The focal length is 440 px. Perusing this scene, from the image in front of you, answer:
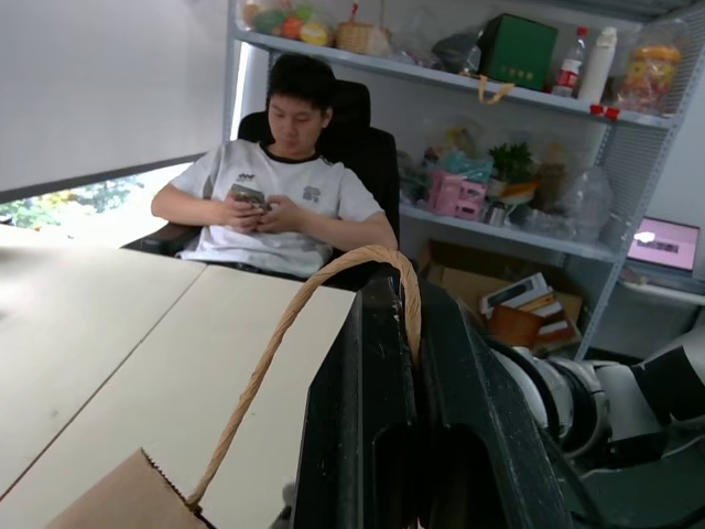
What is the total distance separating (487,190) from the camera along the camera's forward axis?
5.407ft

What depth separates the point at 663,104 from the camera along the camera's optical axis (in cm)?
137.7

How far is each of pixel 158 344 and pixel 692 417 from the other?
50.7 cm

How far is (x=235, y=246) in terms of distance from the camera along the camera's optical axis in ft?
3.512

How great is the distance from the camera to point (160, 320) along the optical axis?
553 mm

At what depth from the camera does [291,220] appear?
3.495ft

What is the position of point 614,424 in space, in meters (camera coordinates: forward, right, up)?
(0.302, 0.185, -0.114)

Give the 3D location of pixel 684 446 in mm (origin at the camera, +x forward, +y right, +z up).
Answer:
(334, 260, -143)

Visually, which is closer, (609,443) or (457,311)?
(457,311)

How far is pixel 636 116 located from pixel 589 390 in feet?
4.561

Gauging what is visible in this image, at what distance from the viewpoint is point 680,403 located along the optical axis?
0.972 feet

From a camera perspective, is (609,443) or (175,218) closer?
(609,443)

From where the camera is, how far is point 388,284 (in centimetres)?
8.3

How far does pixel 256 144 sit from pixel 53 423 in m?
1.005

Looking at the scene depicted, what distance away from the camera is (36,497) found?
31.2 cm

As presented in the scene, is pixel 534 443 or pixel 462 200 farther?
pixel 462 200

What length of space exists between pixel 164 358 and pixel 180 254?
58.0 centimetres
